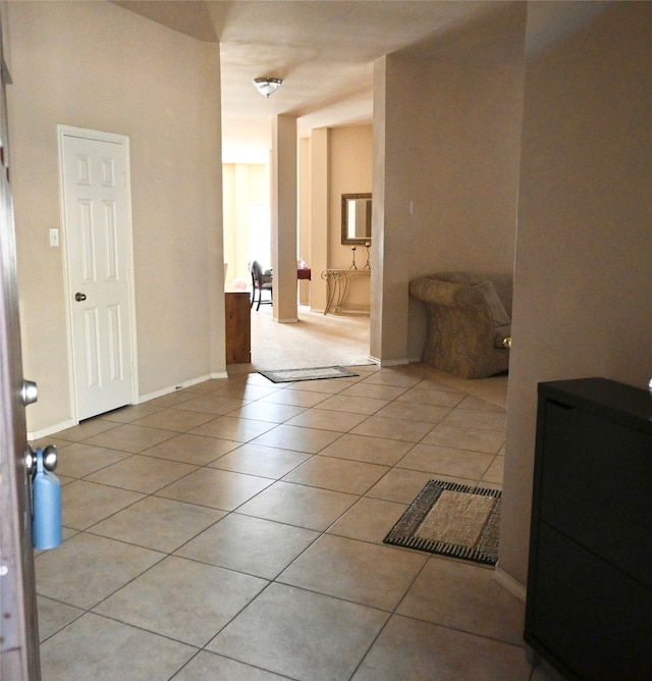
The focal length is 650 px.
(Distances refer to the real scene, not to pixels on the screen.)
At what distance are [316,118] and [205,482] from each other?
687 cm

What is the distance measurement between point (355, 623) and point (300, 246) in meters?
9.36

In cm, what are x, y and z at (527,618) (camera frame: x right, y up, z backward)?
(60, -83, -196)

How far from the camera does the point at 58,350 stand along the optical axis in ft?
13.9

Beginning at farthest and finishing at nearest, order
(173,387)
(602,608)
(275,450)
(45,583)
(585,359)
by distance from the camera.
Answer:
(173,387) > (275,450) > (45,583) > (585,359) > (602,608)

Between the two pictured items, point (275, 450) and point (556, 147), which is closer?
point (556, 147)

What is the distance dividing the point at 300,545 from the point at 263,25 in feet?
13.3

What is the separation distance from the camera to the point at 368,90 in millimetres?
7281

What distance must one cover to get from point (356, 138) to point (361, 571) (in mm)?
8372

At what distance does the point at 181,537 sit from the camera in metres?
2.78

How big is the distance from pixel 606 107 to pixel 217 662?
78.2 inches

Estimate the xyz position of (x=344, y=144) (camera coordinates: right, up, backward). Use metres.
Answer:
(0.29, 3.00, -9.95)

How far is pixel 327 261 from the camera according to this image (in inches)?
406

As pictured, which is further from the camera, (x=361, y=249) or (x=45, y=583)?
(x=361, y=249)

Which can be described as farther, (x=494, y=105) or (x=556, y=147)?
(x=494, y=105)

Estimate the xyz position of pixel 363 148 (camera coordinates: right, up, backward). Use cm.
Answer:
(56, 290, -985)

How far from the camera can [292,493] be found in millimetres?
3236

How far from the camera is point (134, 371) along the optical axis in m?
4.92

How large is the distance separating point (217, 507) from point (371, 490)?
2.50ft

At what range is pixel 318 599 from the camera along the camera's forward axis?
2.32 m

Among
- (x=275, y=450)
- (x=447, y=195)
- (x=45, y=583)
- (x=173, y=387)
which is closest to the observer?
(x=45, y=583)

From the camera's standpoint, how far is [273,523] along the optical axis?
291cm

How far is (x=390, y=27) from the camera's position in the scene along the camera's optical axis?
5.05 metres
